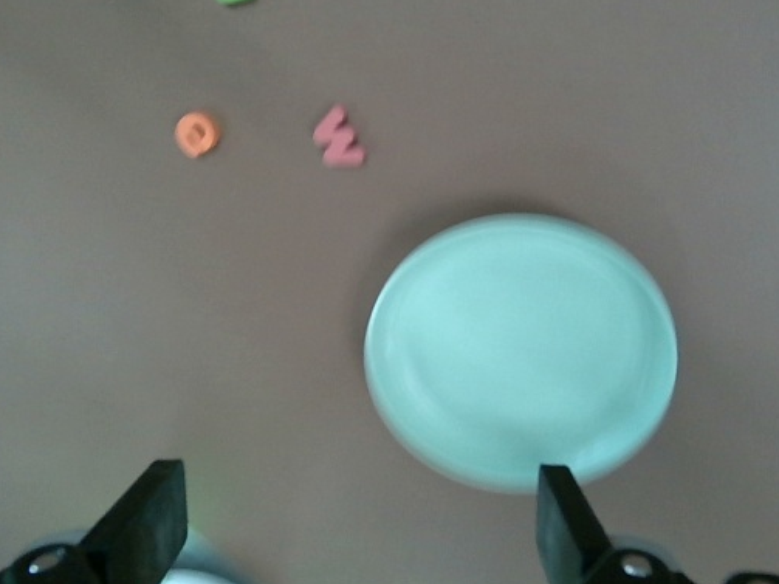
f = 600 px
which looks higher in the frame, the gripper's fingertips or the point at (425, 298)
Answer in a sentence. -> In the frame, the point at (425, 298) appears higher than the gripper's fingertips.
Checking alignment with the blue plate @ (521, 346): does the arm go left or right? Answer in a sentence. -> Relative to the end effector, the blue plate @ (521, 346) falls on the right.
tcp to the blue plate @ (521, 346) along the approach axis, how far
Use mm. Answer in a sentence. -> The approach depth from the fingertips to the blue plate @ (521, 346) is about 240 mm.
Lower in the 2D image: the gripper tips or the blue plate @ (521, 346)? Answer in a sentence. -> The gripper tips are lower in the 2D image.
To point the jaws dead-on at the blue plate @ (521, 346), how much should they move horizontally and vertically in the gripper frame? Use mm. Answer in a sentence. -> To center the blue plate @ (521, 346) on the tool axis, the gripper moves 91 mm right and 27 mm down.
